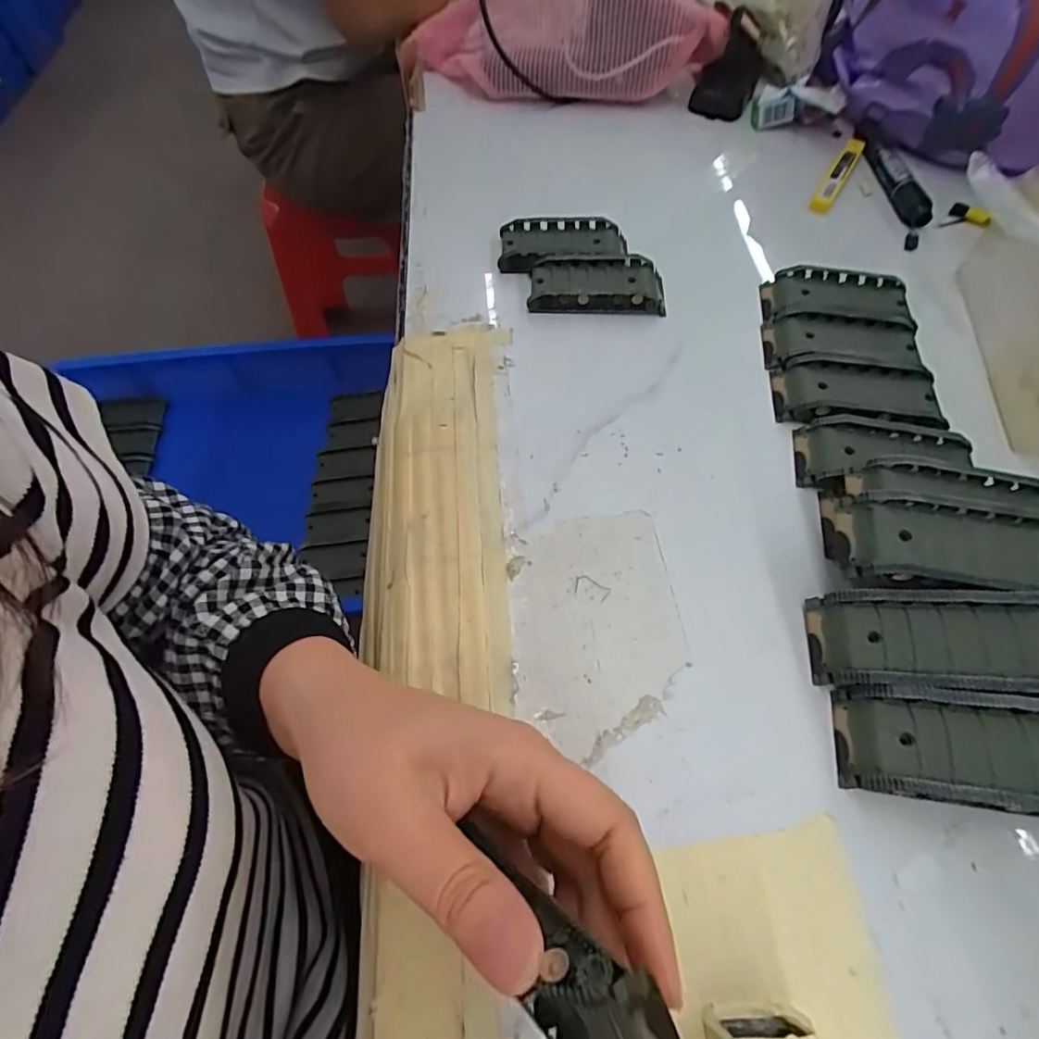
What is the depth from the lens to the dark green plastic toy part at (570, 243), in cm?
41.8
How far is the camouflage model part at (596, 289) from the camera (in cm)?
39.6
